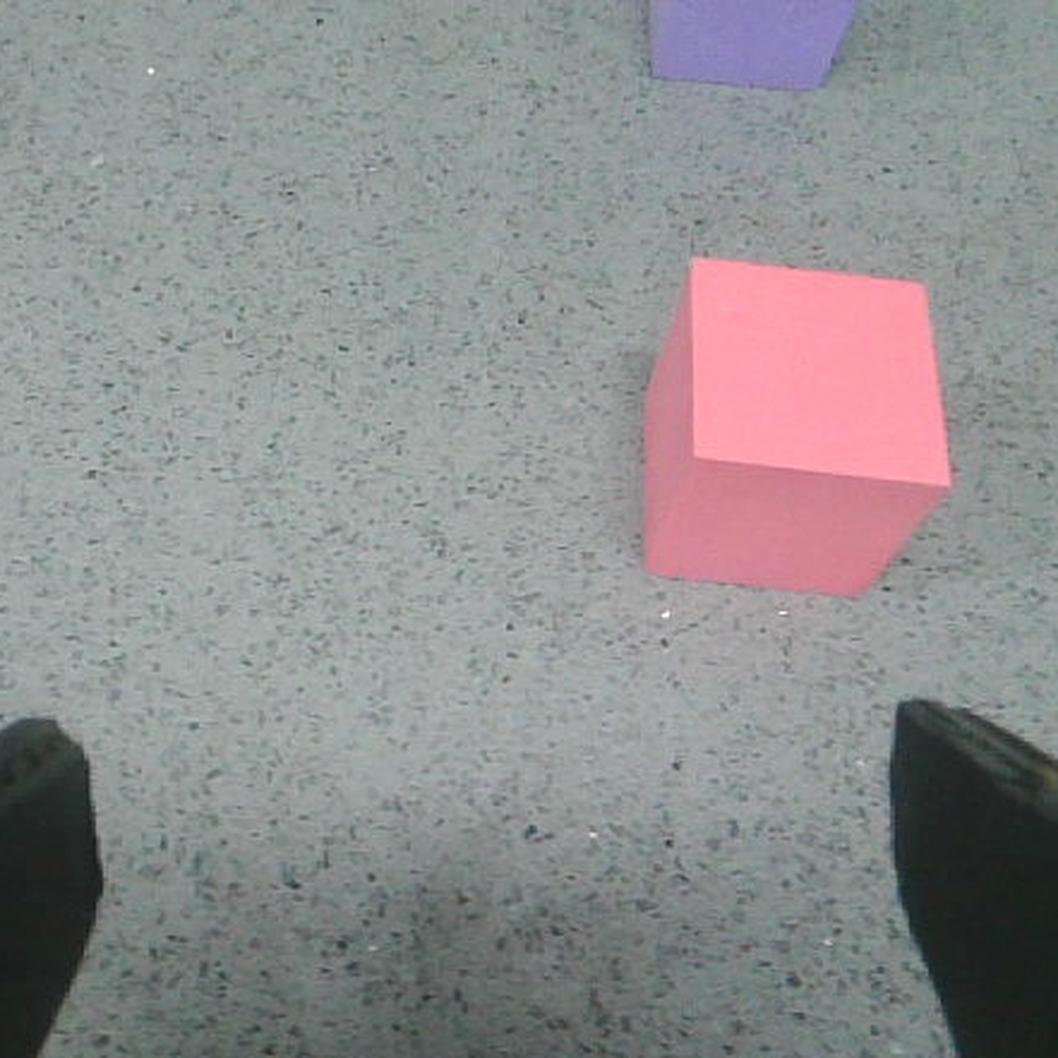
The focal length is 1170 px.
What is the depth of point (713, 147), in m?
0.402
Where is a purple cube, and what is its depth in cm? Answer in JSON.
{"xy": [723, 41], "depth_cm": 40.3}
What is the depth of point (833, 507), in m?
0.281
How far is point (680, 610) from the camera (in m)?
0.315
